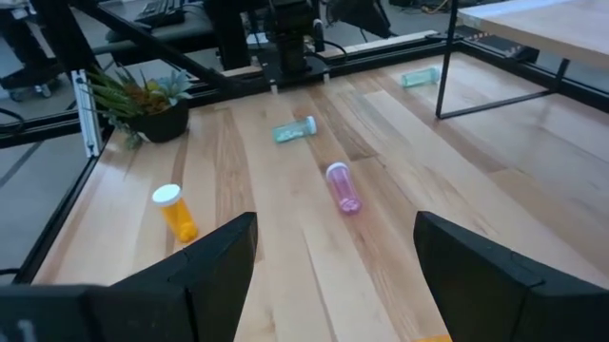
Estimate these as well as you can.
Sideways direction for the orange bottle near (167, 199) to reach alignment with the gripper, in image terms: right.
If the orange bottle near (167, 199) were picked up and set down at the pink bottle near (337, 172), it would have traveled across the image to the right.
